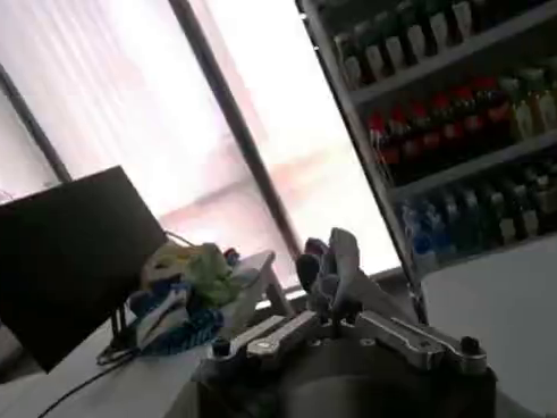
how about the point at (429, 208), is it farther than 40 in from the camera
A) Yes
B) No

A) Yes

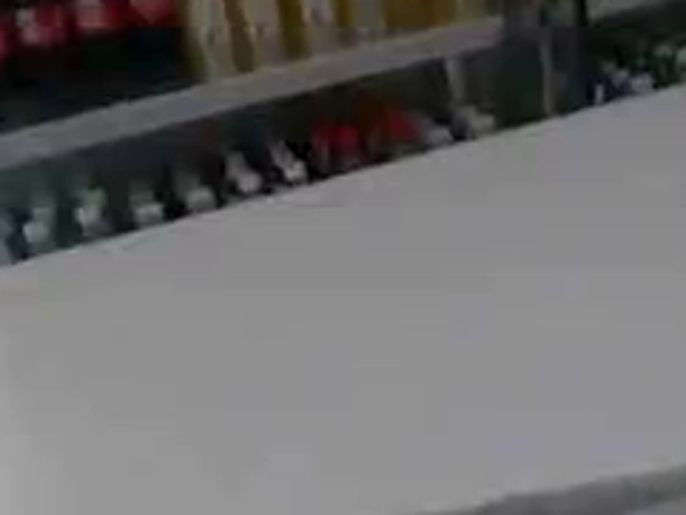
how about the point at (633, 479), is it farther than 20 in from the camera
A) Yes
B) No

B) No

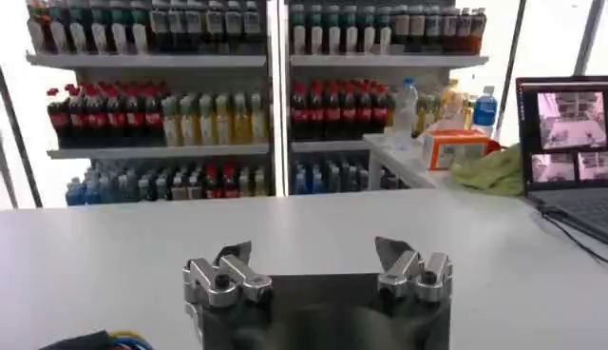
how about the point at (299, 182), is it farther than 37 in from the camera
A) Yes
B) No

A) Yes

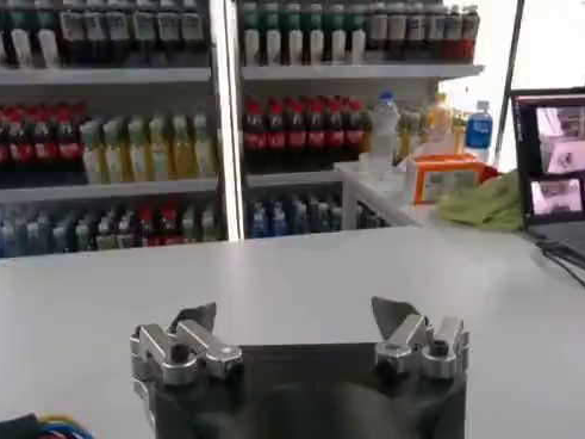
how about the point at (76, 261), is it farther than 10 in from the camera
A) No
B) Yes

B) Yes

